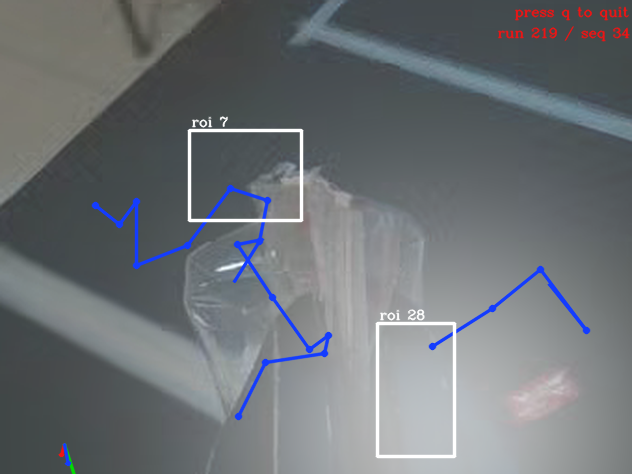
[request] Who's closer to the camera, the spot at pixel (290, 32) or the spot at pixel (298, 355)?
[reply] The spot at pixel (298, 355).
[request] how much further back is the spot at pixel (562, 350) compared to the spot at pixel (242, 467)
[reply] 31.6 inches.
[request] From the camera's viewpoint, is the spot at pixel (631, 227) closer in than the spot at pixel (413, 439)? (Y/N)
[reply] N.
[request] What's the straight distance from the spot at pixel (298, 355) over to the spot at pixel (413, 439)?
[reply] 0.6 inches.
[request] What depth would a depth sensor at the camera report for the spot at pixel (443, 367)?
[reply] 3.4 inches.
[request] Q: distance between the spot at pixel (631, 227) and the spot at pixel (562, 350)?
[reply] 8.0 inches.
